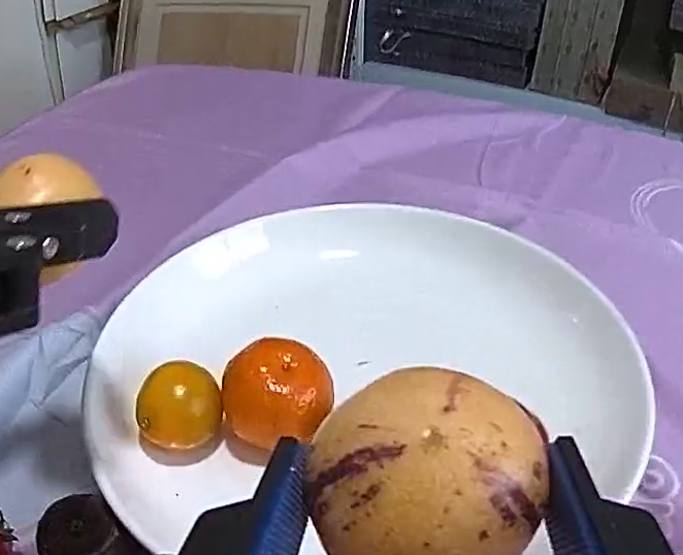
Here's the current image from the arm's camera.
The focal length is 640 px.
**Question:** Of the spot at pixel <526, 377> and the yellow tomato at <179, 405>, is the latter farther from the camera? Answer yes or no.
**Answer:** No.

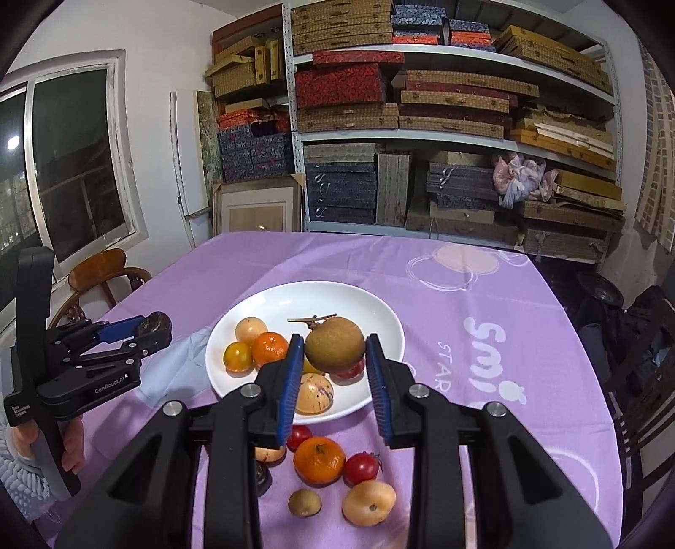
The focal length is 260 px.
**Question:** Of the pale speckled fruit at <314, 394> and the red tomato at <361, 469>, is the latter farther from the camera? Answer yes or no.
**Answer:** No.

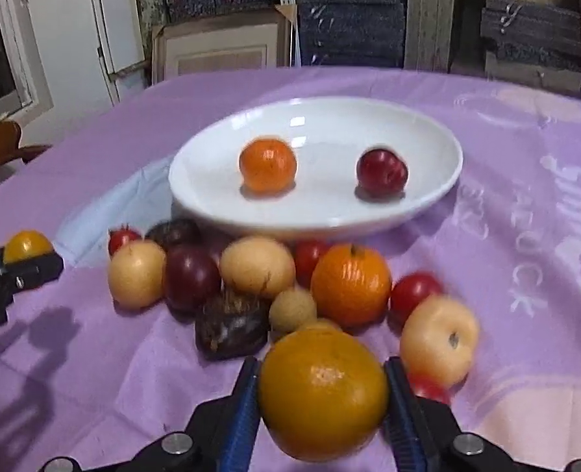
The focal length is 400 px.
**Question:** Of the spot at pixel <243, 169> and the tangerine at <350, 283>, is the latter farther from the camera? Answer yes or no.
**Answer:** No.

